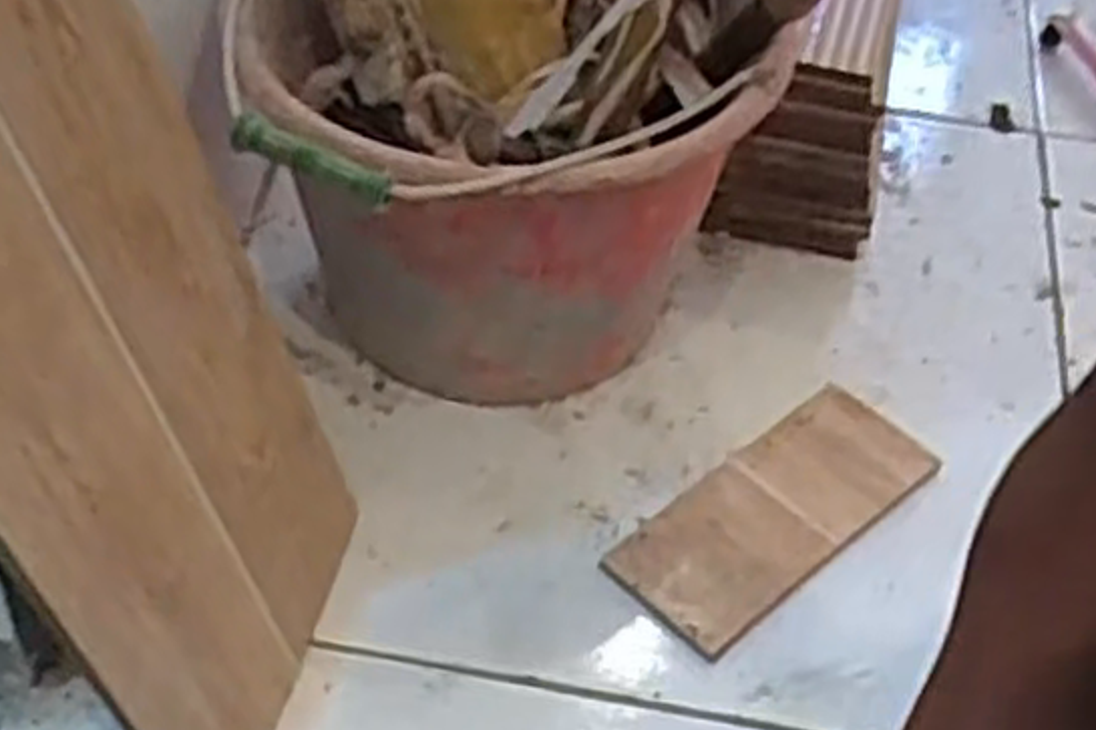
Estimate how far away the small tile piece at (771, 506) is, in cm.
76.1
